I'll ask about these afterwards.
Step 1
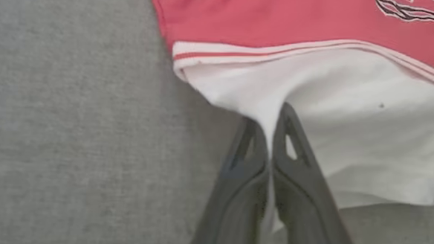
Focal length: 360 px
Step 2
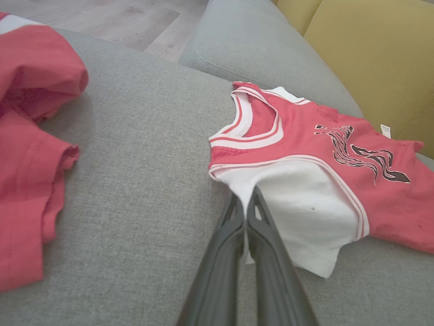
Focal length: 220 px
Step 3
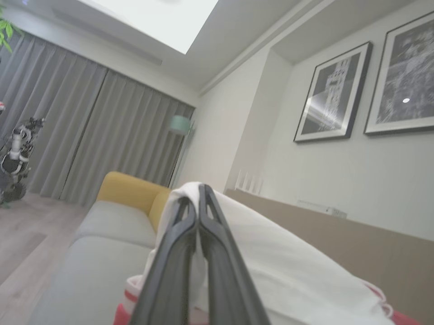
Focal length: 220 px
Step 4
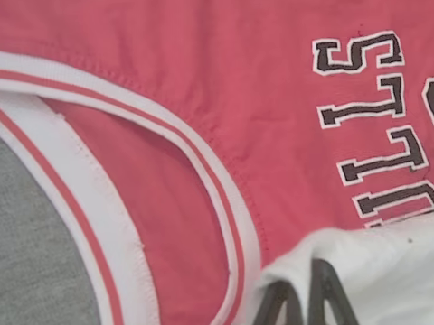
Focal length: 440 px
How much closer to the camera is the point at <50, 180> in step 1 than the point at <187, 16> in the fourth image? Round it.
9 cm.
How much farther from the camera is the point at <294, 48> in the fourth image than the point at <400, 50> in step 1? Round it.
4 cm.
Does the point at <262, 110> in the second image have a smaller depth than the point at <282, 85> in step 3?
Yep.
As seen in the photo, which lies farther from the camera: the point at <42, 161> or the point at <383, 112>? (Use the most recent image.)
The point at <383, 112>.
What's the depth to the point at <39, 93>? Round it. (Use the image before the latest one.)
278 cm.
